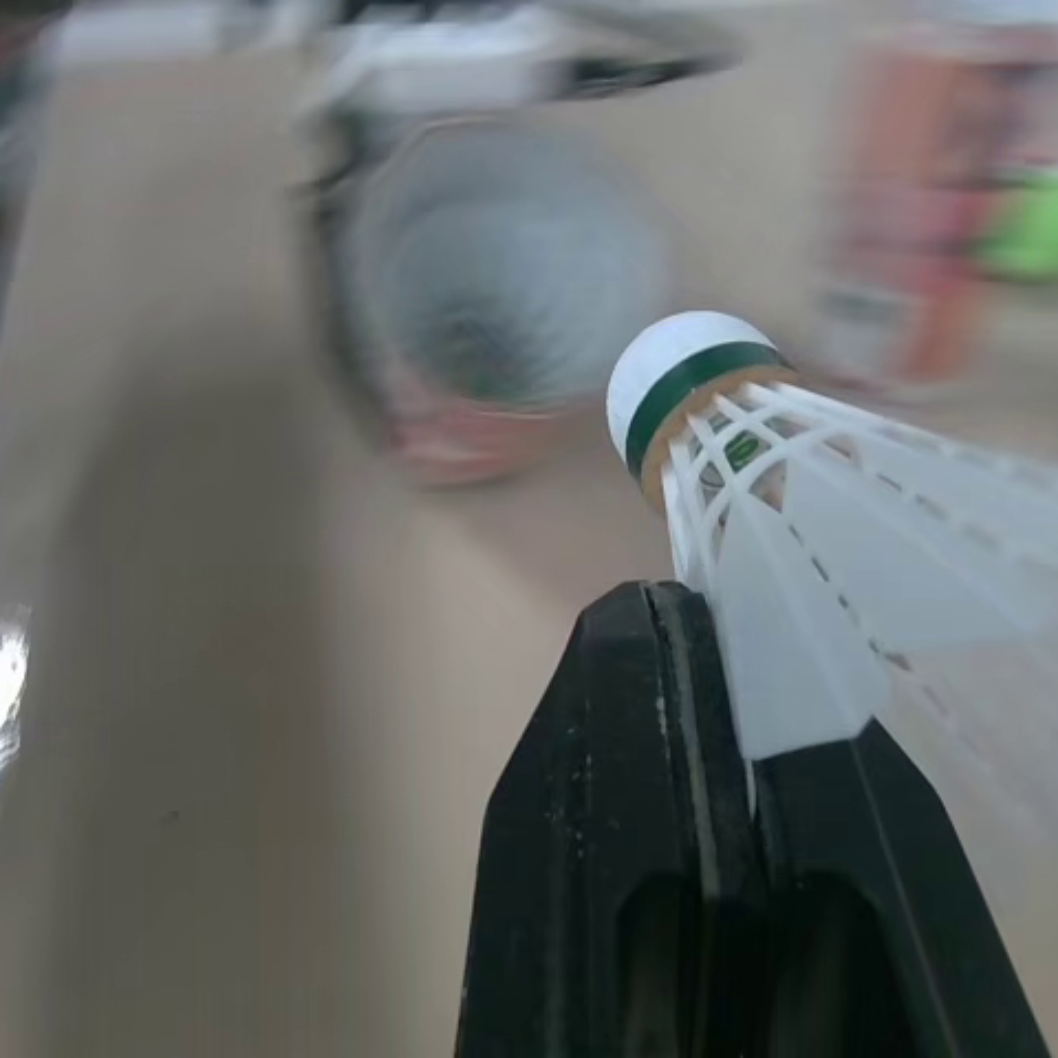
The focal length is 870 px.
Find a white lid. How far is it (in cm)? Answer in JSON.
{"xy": [682, 336], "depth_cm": 11.7}
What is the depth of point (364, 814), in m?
0.225
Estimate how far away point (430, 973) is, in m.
0.200
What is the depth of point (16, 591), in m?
0.272
